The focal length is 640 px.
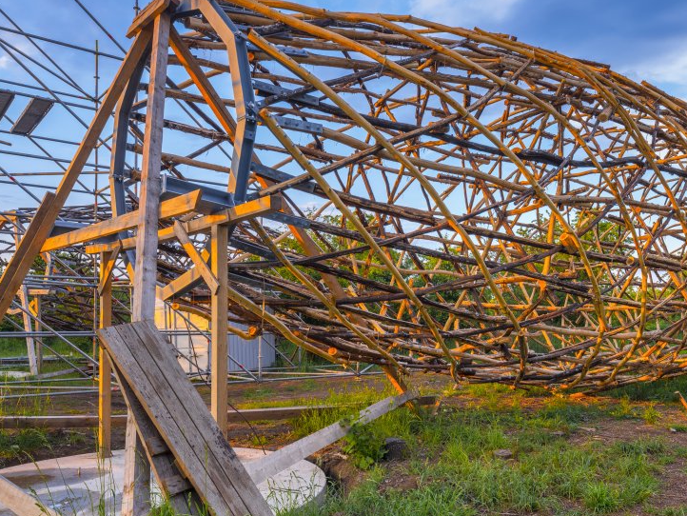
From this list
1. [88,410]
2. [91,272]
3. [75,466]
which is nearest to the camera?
[75,466]

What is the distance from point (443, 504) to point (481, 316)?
1768 mm

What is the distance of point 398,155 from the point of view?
3.59m

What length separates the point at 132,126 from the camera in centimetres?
472

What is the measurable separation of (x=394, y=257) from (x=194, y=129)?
4.28 m

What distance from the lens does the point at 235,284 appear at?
5035 mm

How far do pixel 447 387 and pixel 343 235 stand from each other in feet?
18.8

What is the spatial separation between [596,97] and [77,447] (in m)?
5.87

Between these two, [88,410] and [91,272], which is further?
[91,272]

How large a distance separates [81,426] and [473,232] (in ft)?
13.3

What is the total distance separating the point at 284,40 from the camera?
4.20 metres

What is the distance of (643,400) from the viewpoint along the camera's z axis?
738 cm

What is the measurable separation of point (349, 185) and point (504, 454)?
302 cm

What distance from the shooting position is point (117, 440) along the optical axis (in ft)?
22.6

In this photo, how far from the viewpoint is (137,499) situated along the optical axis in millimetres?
2941

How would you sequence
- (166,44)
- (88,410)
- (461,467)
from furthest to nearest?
(88,410), (461,467), (166,44)

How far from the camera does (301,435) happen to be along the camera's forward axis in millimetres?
6260

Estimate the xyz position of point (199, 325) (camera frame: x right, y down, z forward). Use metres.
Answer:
(-3.10, 1.45, 14.20)

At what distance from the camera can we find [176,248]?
5126mm

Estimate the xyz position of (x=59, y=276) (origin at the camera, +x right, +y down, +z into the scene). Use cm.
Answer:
(-517, 33, 1211)

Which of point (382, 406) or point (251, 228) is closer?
point (251, 228)

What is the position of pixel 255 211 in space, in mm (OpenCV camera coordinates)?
(-439, -235, 3288)

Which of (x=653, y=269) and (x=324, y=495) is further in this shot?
(x=653, y=269)
